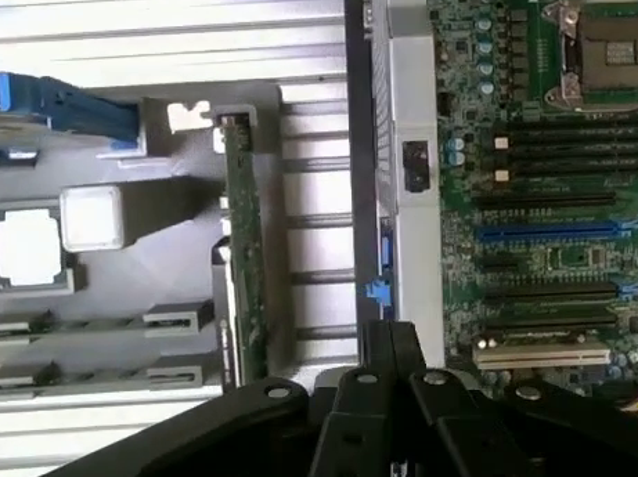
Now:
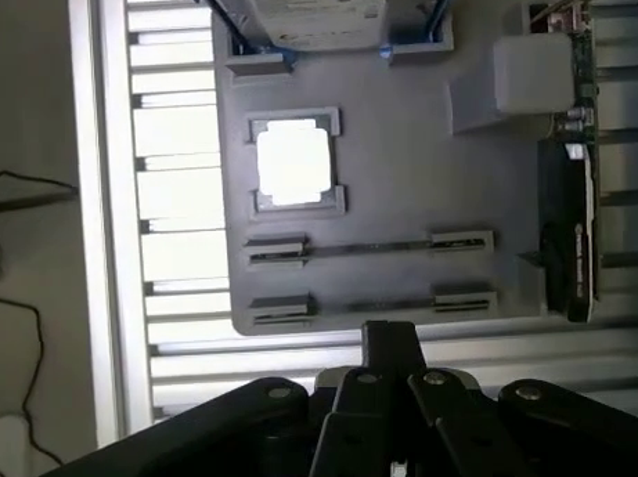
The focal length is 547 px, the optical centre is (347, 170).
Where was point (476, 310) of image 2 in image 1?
[184, 382]
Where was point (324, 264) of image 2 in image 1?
[63, 337]
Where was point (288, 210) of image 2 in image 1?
[25, 291]
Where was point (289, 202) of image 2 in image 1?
[25, 283]
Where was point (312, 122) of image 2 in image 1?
[45, 212]
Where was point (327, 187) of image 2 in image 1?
[58, 270]
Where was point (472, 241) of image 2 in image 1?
[179, 320]
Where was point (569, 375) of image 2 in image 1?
hidden
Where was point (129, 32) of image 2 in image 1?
out of view
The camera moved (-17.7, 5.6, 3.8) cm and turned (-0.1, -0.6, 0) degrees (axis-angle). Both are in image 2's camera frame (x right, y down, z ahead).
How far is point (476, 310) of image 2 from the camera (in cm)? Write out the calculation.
In image 1: (184, 382)
Lens distortion: small
Corrected for the turn = (184, 382) rotated by (0.1, 0.6, 0) degrees = (190, 380)
Shift in x = 190 − 476 = -286 px
Pixels from centre = 190 − 347 = -157 px
Depth = (focal length × move right − pixels from centre × move ahead) ÷ shift = (547 × (-17.7) − (-157) × 3.8) ÷ (-286) = (-9681.9 − (-596.6)) ÷ (-286) = -9085.3 ÷ (-286) = 31.8 cm
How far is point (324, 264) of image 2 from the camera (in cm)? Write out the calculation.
In image 1: (63, 337)
Lens distortion: small
Corrected for the turn = (63, 337) rotated by (0.1, 0.6, 0) degrees = (70, 335)
Shift in x = 70 − 324 = -254 px
Pixels from centre = 70 − 347 = -277 px
Depth = (focal length × move right − pixels from centre × move ahead) ÷ shift = (547 × (-17.7) − (-277) × 3.8) ÷ (-254) = (-9681.9 − (-1052.6)) ÷ (-254) = -8629.3 ÷ (-254) = 34.0 cm
